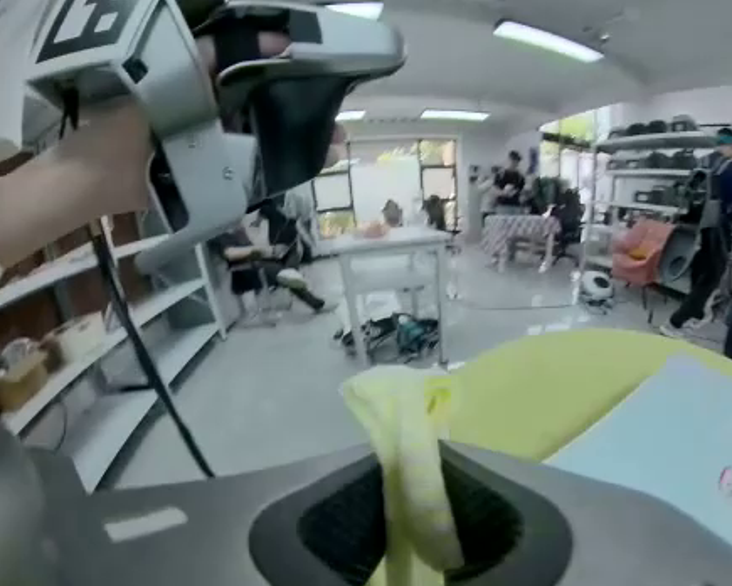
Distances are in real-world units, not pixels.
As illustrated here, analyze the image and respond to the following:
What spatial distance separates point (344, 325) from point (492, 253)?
2.33 m

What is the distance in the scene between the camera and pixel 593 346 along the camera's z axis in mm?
285

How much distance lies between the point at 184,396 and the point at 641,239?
4.41 m

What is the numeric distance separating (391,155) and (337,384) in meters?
4.97

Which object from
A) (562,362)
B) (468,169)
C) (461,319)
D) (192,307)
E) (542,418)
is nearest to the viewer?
(542,418)

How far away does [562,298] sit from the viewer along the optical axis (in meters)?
2.06

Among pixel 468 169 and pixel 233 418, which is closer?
pixel 233 418

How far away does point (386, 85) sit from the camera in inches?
128.23

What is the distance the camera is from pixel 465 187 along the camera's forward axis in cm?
502.8

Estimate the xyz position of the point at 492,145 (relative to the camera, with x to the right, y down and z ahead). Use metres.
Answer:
(2.566, -3.241, 4.666)

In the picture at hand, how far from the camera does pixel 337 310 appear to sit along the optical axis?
2615mm

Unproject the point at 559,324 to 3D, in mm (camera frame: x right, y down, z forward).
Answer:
(1508, 227, 1629)

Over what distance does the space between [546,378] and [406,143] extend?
5.69 metres

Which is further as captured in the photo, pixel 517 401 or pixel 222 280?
pixel 222 280

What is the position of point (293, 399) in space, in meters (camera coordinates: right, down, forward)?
(-0.428, 0.600, 1.393)

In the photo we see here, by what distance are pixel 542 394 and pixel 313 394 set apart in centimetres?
136.0

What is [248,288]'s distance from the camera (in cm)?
241.4

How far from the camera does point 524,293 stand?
2.31m

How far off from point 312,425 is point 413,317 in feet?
3.58

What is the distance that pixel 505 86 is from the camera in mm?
2916

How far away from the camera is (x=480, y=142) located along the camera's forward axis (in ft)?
15.38

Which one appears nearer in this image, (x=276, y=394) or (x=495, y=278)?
(x=276, y=394)

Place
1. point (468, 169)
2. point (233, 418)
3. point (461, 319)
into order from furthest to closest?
point (468, 169) > point (461, 319) > point (233, 418)
